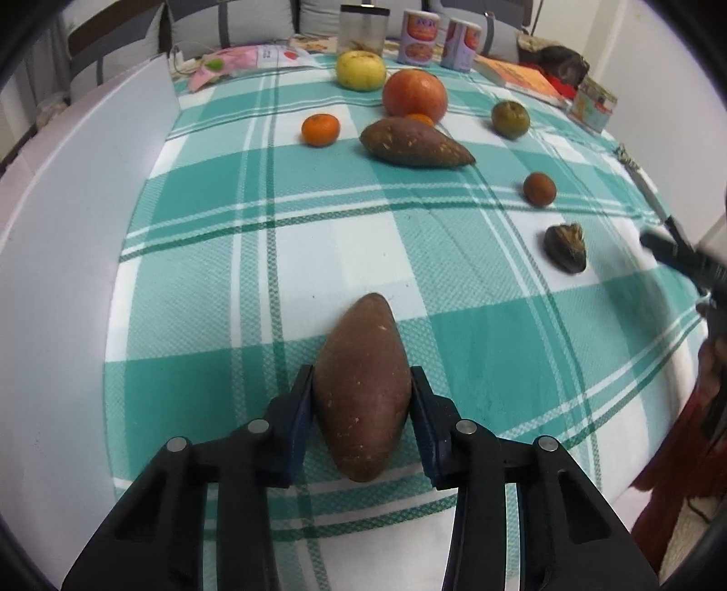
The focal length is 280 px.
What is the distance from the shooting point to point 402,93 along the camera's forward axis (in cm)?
21.3

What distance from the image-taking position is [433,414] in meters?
0.084

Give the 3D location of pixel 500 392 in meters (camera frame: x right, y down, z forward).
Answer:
(0.074, 0.048, 0.130)

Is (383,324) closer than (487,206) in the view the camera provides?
Yes

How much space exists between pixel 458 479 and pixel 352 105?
0.335 meters

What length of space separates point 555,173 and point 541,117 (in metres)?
0.215

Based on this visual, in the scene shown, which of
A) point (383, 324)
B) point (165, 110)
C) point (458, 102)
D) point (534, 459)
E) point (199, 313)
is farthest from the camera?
point (458, 102)

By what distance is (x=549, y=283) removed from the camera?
0.542 ft

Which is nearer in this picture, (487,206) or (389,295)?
(389,295)

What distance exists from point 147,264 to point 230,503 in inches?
6.81

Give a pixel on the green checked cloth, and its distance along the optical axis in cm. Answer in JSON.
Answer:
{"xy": [455, 255], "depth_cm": 16.9}

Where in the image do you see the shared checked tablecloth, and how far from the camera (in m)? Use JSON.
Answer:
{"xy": [409, 255], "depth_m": 0.165}

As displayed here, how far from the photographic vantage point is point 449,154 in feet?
0.626

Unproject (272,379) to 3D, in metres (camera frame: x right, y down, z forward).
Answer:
(-0.042, 0.038, 0.128)

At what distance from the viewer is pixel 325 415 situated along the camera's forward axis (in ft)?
0.313

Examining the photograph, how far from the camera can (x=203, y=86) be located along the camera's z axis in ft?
1.001

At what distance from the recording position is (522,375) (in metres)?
0.134

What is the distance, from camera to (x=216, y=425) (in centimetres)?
11.4

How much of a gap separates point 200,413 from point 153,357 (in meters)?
0.045
